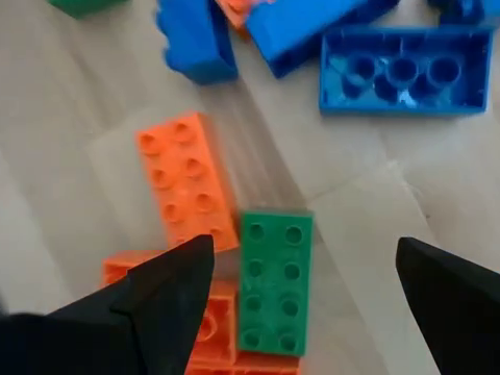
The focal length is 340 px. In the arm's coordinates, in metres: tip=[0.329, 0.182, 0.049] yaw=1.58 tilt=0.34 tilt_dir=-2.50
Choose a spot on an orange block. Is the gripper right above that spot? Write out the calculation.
Orange block: at (188, 182)
Going straight down, the gripper lands at: (323, 218)
Gap right in the picture ≈ -0.058 m
Gap up in the picture ≈ 0.018 m
Picture right, in the arm's axes = (cos(yaw), sin(yaw)) = (cos(1.58), sin(1.58)) = (-0.009, 1.000)
Picture up, in the arm's axes = (-sin(yaw), cos(yaw)) = (-1.000, -0.009)
Move = gap right × picture right + gap up × picture up = -0.058 × (-0.009, 1.000) + 0.018 × (-1.000, -0.009) = (-0.017, -0.058) m
Goal = tip + move = (0.329, 0.182) + (-0.017, -0.058) = (0.312, 0.124) m
Distance to move = √((-0.017)² + (-0.058)²) = 0.060 m
Lined up (within 0.02 m)? 0.060 ≥ 0.02, so no
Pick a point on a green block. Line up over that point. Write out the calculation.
Green block: at (275, 281)
Going straight down, the gripper lands at: (323, 218)
Gap right in the picture ≈ -0.019 m
Gap up in the picture ≈ -0.026 m
Picture right, in the arm's axes = (cos(yaw), sin(yaw)) = (cos(1.58), sin(1.58)) = (-0.009, 1.000)
Picture up, in the arm's axes = (-sin(yaw), cos(yaw)) = (-1.000, -0.009)
Move = gap right × picture right + gap up × picture up = -0.019 × (-0.009, 1.000) + (-0.026) × (-1.000, -0.009) = (0.026, -0.019) m
Goal = tip + move = (0.329, 0.182) + (0.026, -0.019) = (0.355, 0.163) m
Distance to move = √(0.026² + (-0.019)²) = 0.032 m
Lined up already (within 0.02 m)? 0.032 ≥ 0.02, so no
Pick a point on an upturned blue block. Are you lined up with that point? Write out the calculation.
Upturned blue block: at (404, 68)
Going straight down, the gripper lands at: (323, 218)
Gap right in the picture ≈ 0.033 m
Gap up in the picture ≈ 0.065 m
Picture right, in the arm's axes = (cos(yaw), sin(yaw)) = (cos(1.58), sin(1.58)) = (-0.009, 1.000)
Picture up, in the arm's axes = (-sin(yaw), cos(yaw)) = (-1.000, -0.009)
Move = gap right × picture right + gap up × picture up = 0.033 × (-0.009, 1.000) + 0.065 × (-1.000, -0.009) = (-0.065, 0.032) m
Goal = tip + move = (0.329, 0.182) + (-0.065, 0.032) = (0.264, 0.214) m
Distance to move = √((-0.065)² + 0.032²) = 0.072 m
Lined up (within 0.02 m)? 0.072 ≥ 0.02, so no
